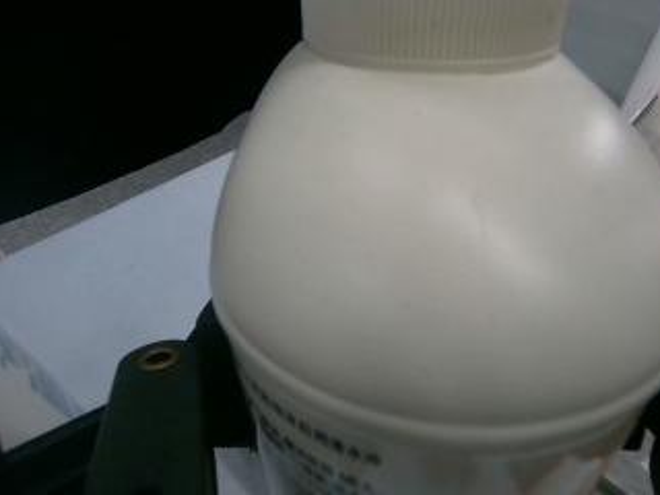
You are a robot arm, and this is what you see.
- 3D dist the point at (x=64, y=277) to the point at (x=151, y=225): 85 millimeters
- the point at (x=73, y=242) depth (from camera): 436 millimeters
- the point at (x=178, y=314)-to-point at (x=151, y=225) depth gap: 75 millimeters
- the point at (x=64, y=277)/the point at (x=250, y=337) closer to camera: the point at (x=250, y=337)
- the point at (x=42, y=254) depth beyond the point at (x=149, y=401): 359 millimeters
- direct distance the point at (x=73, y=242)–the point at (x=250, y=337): 436 millimeters
